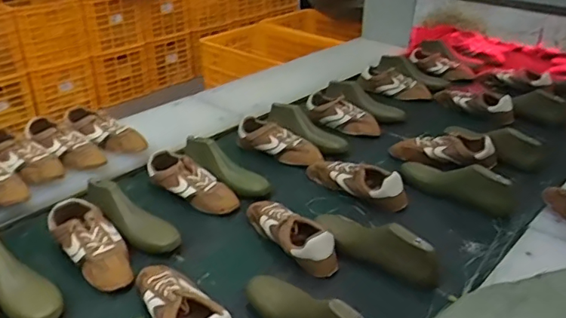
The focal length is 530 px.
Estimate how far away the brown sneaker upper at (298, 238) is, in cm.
109.9
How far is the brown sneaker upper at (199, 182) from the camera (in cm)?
124.9
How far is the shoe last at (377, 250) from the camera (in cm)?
104.4
